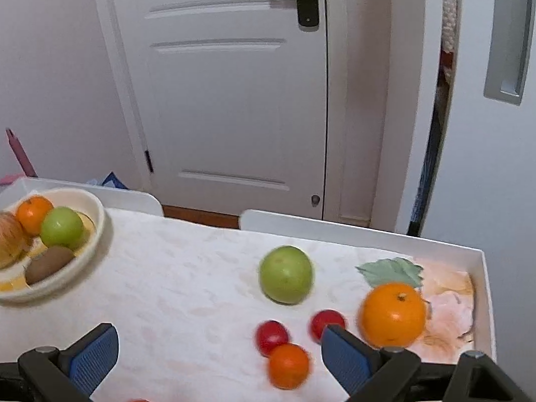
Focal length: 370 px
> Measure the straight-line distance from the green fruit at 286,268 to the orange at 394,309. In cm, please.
10.3
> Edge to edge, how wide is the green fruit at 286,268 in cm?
4.9
